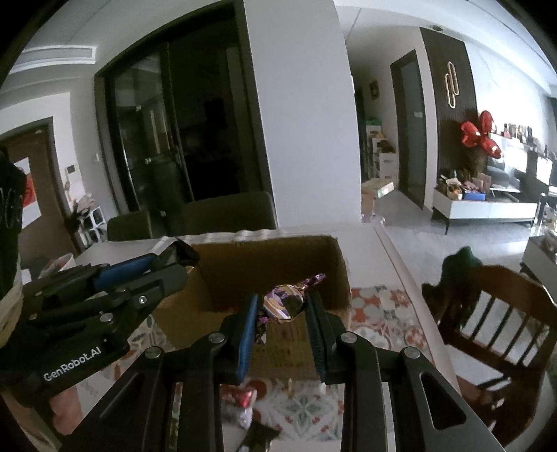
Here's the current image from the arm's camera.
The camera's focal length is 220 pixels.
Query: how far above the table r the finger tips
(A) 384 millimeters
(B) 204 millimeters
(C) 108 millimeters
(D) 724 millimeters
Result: (B) 204 millimeters
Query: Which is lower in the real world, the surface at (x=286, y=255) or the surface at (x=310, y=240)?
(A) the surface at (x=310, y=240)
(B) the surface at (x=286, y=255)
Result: (B) the surface at (x=286, y=255)
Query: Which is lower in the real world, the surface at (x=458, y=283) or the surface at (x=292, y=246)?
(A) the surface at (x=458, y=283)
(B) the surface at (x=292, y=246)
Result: (A) the surface at (x=458, y=283)
